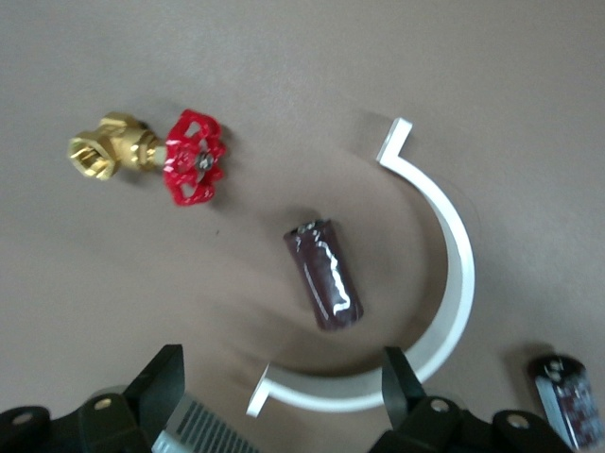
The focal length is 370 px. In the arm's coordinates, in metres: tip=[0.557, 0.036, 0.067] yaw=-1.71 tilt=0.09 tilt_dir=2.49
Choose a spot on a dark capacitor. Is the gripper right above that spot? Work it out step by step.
Dark capacitor: at (323, 276)
Where the gripper would land: (295, 306)
Offset right in the picture ≈ 0.019 m
Offset up in the picture ≈ 0.026 m
Picture right, in the arm's axes = (cos(yaw), sin(yaw)) = (cos(-1.71), sin(-1.71)) = (-0.139, -0.990)
Picture up, in the arm's axes = (-sin(yaw), cos(yaw)) = (0.990, -0.139)
Move = offset right × picture right + offset up × picture up = 0.019 × (-0.139, -0.990) + 0.026 × (0.990, -0.139) = (0.023, -0.022) m
New position = tip + move = (0.557, 0.036) + (0.023, -0.022) = (0.580, 0.014) m
Distance to move = √(0.023² + (-0.022)²) = 0.032 m
Lined up (within 0.02 m)? 0.032 ≥ 0.02, so no
